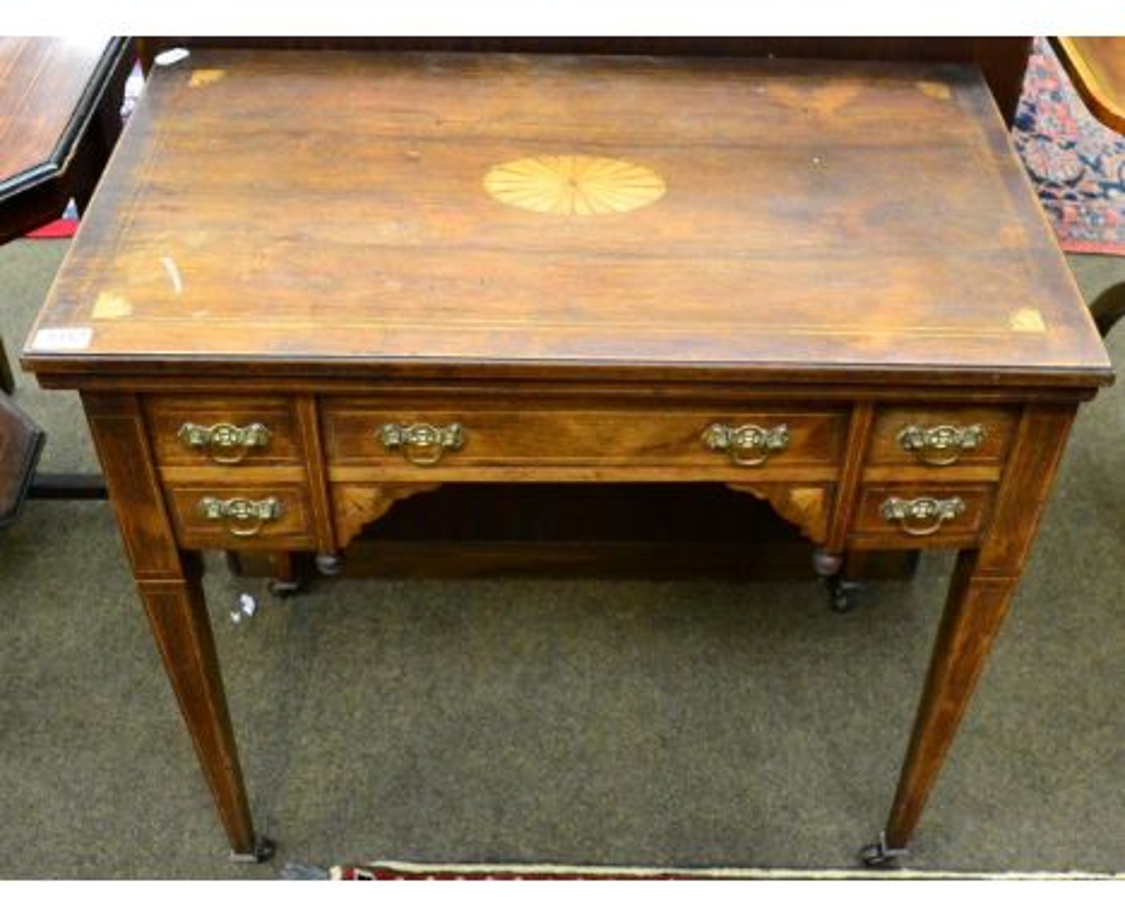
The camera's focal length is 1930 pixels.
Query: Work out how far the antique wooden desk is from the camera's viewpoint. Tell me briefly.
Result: Approximately 1.60 m.
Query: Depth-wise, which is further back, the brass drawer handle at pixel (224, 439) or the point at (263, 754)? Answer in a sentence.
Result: The point at (263, 754) is further away.
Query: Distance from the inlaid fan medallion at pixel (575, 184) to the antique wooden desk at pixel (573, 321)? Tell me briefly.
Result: Approximately 0.21 m.
